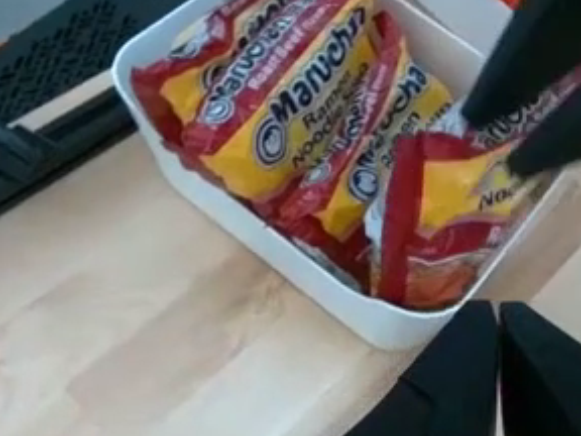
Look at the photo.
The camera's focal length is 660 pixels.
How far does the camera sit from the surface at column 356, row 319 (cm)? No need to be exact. I'd say 32cm.
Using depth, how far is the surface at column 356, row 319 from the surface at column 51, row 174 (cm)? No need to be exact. Just about 18cm.
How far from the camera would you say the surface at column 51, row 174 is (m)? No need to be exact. The camera is 0.38m from the surface at column 51, row 174.
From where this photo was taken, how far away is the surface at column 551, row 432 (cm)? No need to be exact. It's roughly 7cm from the lens.
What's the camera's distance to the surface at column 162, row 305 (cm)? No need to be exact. It's roughly 35cm from the lens.
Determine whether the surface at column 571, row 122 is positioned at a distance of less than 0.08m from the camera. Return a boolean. False
